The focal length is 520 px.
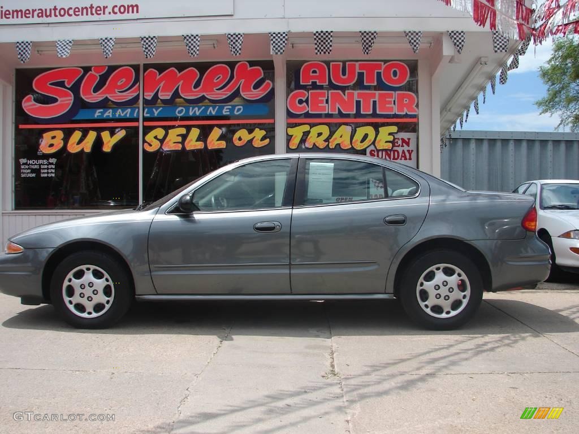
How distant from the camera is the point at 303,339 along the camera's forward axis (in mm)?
4742

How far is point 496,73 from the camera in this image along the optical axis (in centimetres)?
964

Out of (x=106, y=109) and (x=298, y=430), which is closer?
(x=298, y=430)

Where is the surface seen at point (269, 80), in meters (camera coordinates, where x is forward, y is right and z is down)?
(8.64, -0.34, -2.29)

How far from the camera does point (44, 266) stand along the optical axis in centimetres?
489

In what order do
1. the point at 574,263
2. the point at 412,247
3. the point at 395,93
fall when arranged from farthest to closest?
the point at 395,93, the point at 574,263, the point at 412,247

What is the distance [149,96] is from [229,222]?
486 centimetres

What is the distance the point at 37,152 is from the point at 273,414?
24.6ft

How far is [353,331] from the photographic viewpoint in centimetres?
499

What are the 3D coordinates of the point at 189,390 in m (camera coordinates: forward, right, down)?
(3.56, -0.69, 1.20)

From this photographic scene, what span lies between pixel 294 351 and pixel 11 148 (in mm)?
7022

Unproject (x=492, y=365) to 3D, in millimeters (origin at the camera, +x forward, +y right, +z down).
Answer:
(4023, 1585, 1157)

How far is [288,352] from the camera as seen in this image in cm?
437

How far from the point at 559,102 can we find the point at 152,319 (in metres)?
13.9

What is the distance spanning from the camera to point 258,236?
475 centimetres

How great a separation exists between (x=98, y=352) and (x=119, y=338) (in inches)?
15.5

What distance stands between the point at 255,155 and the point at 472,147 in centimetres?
917

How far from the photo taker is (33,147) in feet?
29.3

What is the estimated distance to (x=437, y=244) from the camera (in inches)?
191

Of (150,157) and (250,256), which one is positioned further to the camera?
(150,157)

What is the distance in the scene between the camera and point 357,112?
8609 millimetres

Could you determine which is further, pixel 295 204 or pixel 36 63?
pixel 36 63

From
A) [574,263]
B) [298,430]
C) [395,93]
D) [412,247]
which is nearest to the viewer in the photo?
[298,430]
